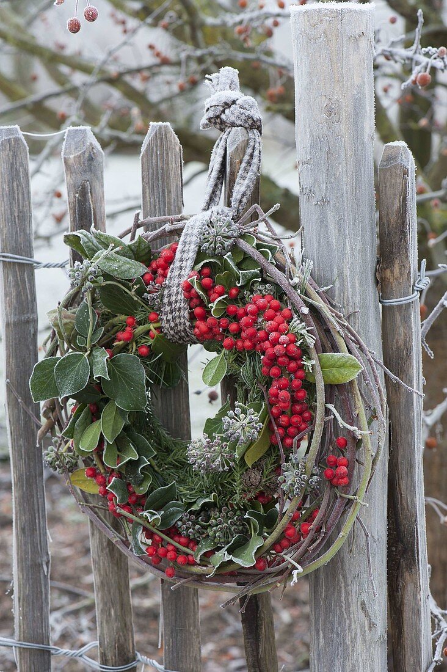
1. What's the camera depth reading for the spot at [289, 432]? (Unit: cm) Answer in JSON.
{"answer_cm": 110.0}
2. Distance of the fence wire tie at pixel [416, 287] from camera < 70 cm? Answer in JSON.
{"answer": false}
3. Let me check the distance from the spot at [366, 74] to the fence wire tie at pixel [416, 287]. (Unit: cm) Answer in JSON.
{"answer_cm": 25.7}
